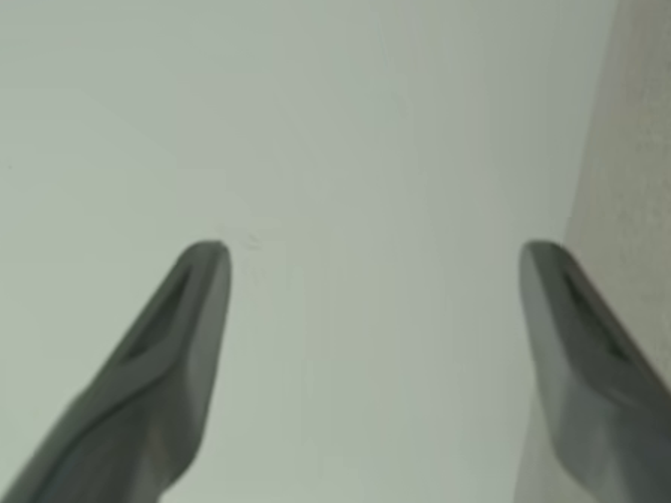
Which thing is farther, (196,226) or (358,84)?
(196,226)

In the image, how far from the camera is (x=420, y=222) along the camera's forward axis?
727 millimetres

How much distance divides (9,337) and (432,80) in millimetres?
559

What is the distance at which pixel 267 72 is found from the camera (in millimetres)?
635

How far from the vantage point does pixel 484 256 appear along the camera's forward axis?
0.751 meters

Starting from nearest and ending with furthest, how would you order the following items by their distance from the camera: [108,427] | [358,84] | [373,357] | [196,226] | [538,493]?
1. [108,427]
2. [538,493]
3. [358,84]
4. [196,226]
5. [373,357]

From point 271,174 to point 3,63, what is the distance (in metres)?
0.253

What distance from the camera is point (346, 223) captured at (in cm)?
73.2

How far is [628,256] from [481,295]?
1.463 ft

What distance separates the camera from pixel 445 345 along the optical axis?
0.833 m

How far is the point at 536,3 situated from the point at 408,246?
0.887 feet

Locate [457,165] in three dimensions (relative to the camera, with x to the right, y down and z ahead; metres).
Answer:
(0.115, -0.082, 0.685)

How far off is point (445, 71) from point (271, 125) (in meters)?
0.164

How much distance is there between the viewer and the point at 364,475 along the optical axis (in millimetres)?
987

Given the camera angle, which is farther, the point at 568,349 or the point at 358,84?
the point at 358,84

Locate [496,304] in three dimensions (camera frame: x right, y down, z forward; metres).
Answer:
(0.175, 0.057, 0.793)

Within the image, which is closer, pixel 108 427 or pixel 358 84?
pixel 108 427

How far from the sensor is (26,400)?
35.78 inches

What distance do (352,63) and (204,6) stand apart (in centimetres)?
13.2

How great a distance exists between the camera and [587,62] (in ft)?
2.019

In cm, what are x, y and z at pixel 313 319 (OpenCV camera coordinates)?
(-2.4, 7.5, 81.5)

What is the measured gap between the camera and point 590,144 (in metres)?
0.416

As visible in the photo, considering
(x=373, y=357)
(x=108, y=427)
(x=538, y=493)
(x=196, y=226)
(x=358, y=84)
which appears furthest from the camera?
(x=373, y=357)
